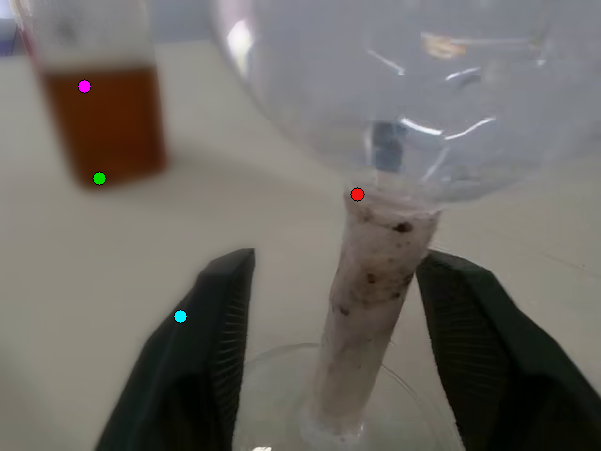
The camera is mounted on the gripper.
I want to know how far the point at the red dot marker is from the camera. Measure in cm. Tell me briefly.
Maybe 7.3 cm.
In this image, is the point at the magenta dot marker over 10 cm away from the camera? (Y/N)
Y
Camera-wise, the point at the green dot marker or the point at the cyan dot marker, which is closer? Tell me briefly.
The point at the cyan dot marker, it seems.
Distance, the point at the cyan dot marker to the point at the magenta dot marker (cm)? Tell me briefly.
18.7 cm
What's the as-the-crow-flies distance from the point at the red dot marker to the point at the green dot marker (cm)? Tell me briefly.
About 19.6 cm apart.
